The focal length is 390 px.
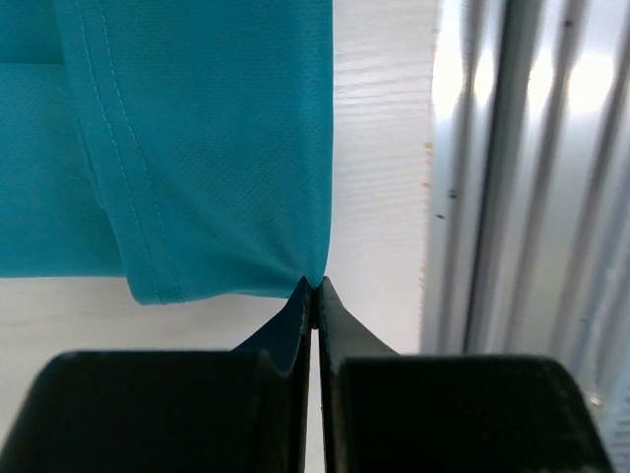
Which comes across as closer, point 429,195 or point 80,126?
point 80,126

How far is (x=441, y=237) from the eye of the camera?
204 millimetres

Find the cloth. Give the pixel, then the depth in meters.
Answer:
(198, 148), 0.155 meters

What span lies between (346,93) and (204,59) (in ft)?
0.192

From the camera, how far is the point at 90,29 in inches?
5.37

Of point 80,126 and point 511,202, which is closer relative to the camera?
point 80,126

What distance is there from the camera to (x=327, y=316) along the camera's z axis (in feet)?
0.339

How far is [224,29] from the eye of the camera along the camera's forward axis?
5.40 inches

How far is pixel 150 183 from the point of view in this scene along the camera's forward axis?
0.527ft

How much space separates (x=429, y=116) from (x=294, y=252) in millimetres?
85

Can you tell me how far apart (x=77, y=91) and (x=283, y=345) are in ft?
0.422

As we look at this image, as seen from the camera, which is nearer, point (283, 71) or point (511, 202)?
point (283, 71)

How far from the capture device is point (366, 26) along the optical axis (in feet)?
0.510

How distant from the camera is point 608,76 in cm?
17.2

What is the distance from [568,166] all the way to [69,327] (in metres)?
0.263

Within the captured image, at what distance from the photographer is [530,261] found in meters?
0.208

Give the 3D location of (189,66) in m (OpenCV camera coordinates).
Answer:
(-0.048, -0.061, 0.143)

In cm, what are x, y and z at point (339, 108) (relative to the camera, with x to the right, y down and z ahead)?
(0.9, -5.3, 16.7)
